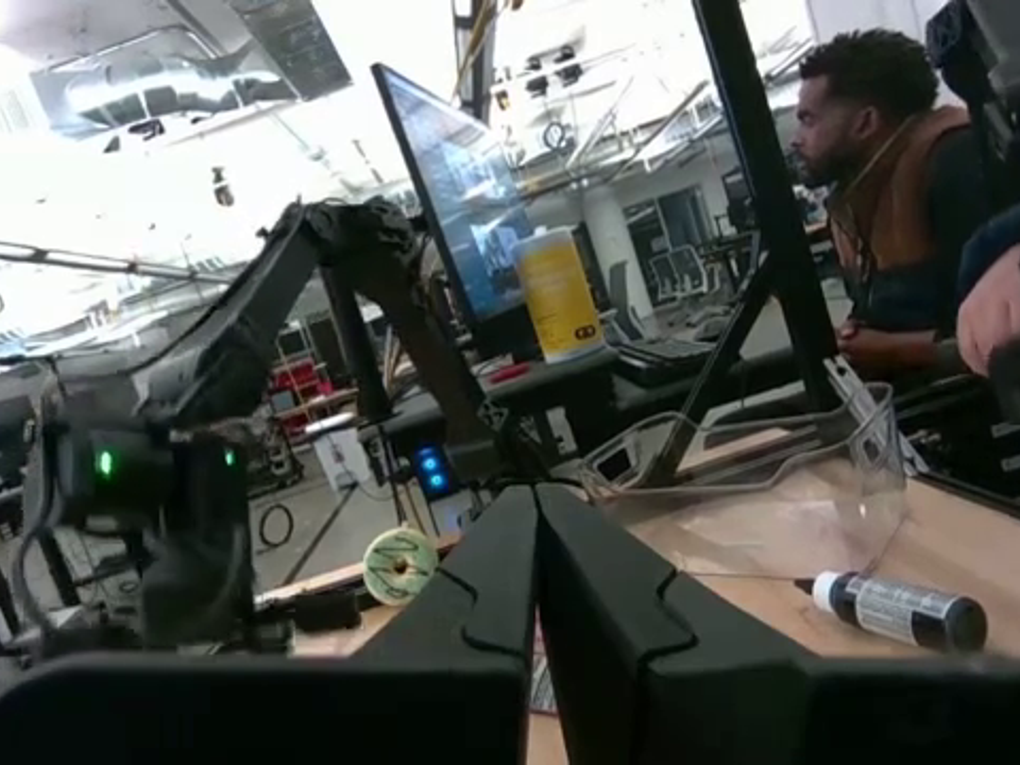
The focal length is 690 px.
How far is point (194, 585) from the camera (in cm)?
42.2
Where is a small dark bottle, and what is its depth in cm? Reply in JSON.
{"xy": [936, 619], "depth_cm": 38.3}
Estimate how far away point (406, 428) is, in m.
1.17
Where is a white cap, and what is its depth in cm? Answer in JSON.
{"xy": [827, 576], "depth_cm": 46.7}
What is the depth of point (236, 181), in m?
4.91
